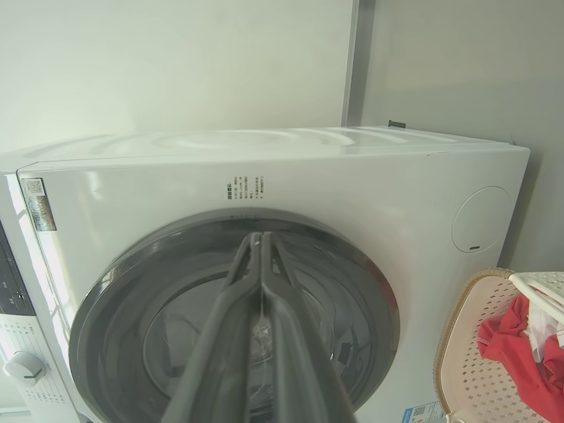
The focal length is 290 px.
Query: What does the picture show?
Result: A gripper is in front of a white front-loading washing machine, with a basket holding red and white fabric at the right.
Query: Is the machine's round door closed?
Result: Yes, it's closed.
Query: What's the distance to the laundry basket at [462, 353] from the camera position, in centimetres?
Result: 45.9cm
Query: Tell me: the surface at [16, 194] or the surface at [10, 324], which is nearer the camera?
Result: the surface at [16, 194]
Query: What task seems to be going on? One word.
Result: Laundry
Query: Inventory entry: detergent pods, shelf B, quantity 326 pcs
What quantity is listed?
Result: 326 pcs
